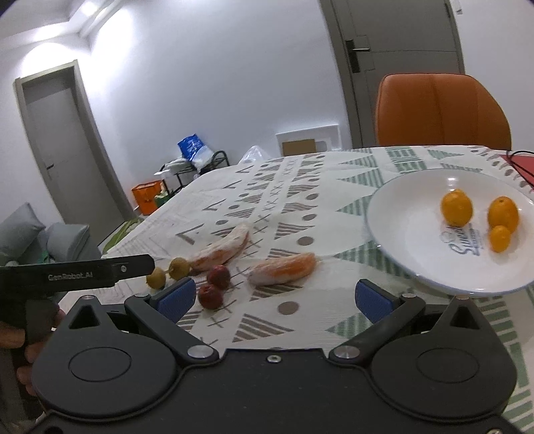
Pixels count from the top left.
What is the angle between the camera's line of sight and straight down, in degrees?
61 degrees
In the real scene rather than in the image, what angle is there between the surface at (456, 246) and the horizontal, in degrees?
0 degrees
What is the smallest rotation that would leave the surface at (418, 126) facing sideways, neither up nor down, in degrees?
21 degrees
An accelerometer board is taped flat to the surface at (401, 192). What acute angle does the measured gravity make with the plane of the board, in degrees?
50 degrees
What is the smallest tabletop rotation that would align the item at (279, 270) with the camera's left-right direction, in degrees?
3 degrees
